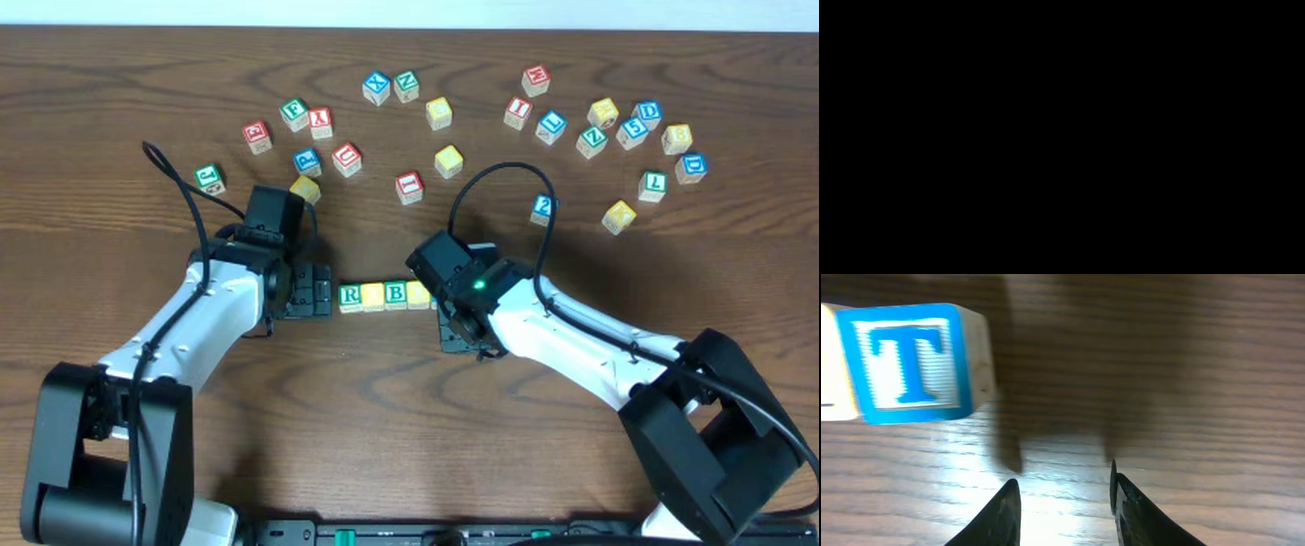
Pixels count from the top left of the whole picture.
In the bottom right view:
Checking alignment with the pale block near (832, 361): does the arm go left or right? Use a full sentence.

To line up with the pale block near (832, 361), the gripper must shift left.

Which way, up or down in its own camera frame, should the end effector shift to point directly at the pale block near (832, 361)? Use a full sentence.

Aiming the end effector at the pale block near (832, 361) requires, in the camera image, a move up.

